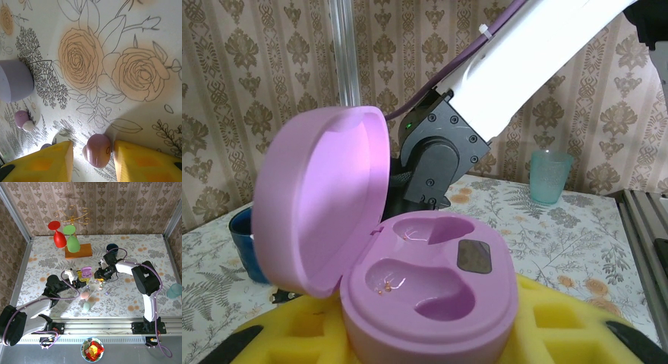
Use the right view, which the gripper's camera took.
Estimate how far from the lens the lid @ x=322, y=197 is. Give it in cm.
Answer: Roughly 7.1 cm.
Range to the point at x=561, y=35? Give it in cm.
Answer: Approximately 22.0 cm.
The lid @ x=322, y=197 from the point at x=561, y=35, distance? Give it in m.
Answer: They're about 0.226 m apart.
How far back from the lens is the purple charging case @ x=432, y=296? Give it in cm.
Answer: 6.6 cm.
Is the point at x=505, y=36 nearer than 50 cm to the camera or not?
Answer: yes
